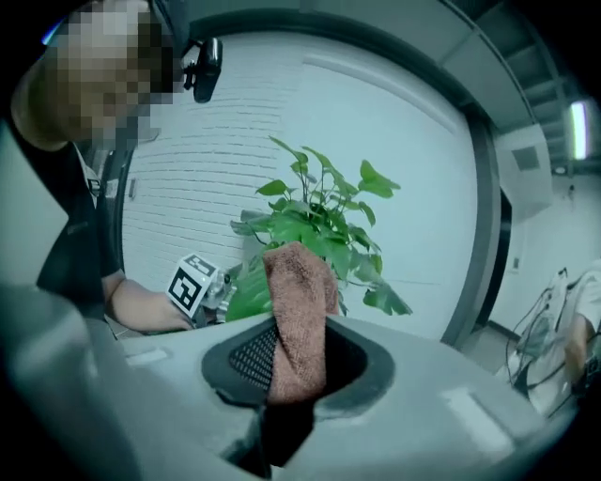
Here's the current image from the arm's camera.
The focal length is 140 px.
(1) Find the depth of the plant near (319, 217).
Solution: 38.4 centimeters.
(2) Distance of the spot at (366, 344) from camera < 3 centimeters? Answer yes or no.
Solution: No.
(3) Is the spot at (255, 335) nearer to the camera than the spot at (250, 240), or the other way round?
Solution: The spot at (255, 335).
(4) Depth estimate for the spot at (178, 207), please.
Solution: 75.5 centimeters.
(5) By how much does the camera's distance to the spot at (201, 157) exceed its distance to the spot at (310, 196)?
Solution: 14.7 centimeters.
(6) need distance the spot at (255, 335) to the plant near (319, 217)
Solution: 34.7 centimeters.
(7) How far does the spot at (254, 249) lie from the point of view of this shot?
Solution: 83.8 centimeters.
